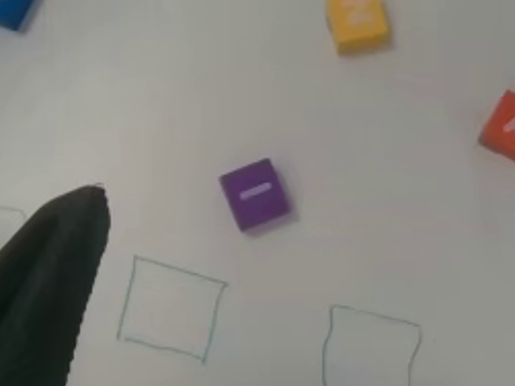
Which of the green-outlined square @ <171, 304> or the purple block @ <253, 185> would come nearer the other if slid leftward in the camera's view?
the purple block
Split the photo with one vertical cut so the green-outlined square @ <171, 304> and the purple block @ <253, 185> land in different parts: is the purple block @ <253, 185> in the right or left part?
right
Suppose the picture is rotated 270 degrees counterclockwise. Is the yellow block @ <358, 19> then in the top or bottom half?
bottom
If you read the image row by row starting at the top edge, which of the purple block @ <253, 185> or the yellow block @ <358, 19> comes up first?
the yellow block
If a horizontal line swept up the image from its bottom edge, which would it touch first, the green-outlined square @ <171, 304> or the yellow block @ <358, 19>?
the green-outlined square
Suppose the image is cut in two down the middle and only the left piece is saved. Is the yellow block @ <358, 19> in the saved piece?
no
